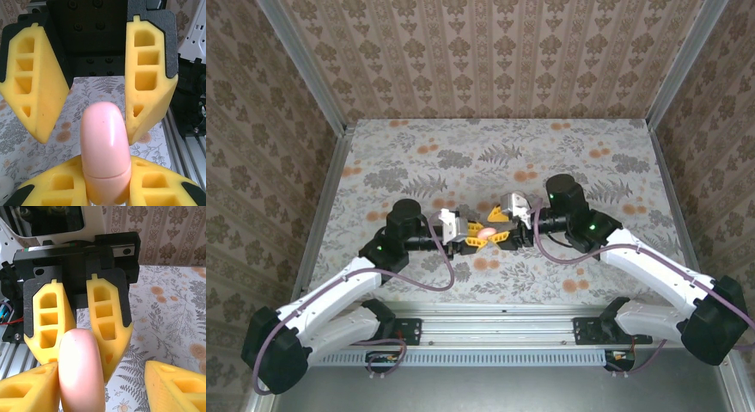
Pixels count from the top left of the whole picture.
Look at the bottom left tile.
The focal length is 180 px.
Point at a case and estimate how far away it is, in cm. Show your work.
Location: (81, 373)
Endpoints: (58, 371), (101, 369)
Span in the image = √((101 - 58)² + (371 - 369)²) = 43 px
True span ≈ 2.0 cm
Distance = focal length × true span / span in the image = 180 × 2.0 / 43 = 8.4 cm
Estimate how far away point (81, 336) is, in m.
0.089
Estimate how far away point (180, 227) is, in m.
0.644
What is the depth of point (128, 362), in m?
0.371
